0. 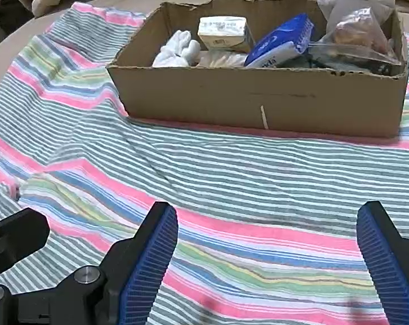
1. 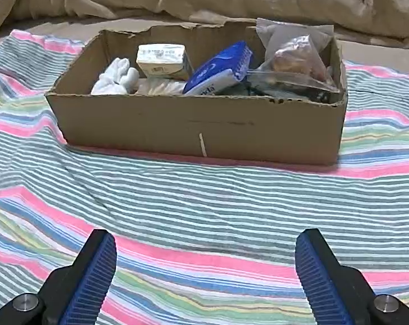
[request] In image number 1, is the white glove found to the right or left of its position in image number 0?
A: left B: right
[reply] A
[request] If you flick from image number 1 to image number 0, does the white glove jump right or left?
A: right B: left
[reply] A
